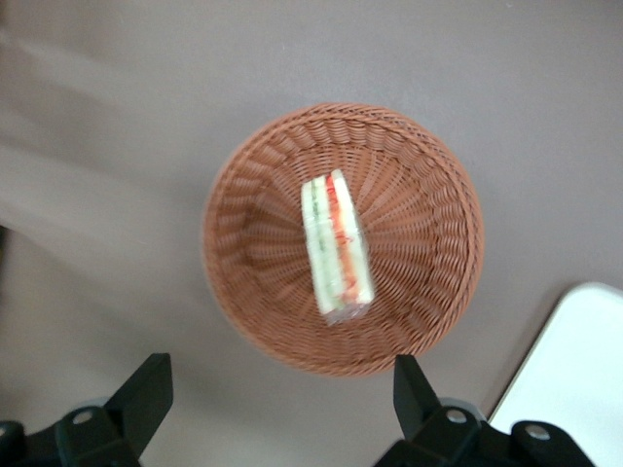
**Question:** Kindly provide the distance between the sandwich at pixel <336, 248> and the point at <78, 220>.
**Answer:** 0.336 m.

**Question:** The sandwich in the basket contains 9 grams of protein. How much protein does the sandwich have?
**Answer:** 9 grams

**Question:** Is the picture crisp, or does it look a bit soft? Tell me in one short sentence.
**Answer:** The picture looks slightly soft and blurry.

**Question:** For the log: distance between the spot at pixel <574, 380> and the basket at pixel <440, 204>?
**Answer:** 0.284 m.

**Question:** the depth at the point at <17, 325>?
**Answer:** 0.506 m.

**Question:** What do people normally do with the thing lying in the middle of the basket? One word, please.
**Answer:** Eating

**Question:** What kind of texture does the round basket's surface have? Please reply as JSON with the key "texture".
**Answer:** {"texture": "woven"}

